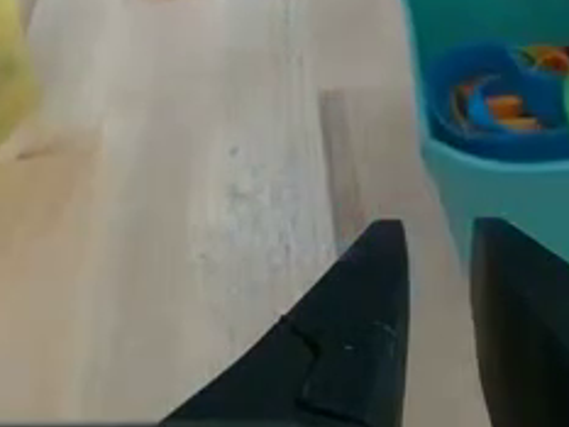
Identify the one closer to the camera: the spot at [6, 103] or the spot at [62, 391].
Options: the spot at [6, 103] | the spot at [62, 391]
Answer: the spot at [62, 391]
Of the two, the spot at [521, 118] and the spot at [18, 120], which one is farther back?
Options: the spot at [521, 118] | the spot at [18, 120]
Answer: the spot at [18, 120]
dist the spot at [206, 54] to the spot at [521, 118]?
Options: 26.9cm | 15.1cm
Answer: 15.1cm
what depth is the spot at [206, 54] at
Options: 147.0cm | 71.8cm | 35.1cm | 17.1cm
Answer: 35.1cm
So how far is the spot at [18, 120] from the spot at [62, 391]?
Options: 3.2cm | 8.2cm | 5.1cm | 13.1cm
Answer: 13.1cm
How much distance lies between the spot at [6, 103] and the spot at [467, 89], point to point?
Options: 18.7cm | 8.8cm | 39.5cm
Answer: 18.7cm
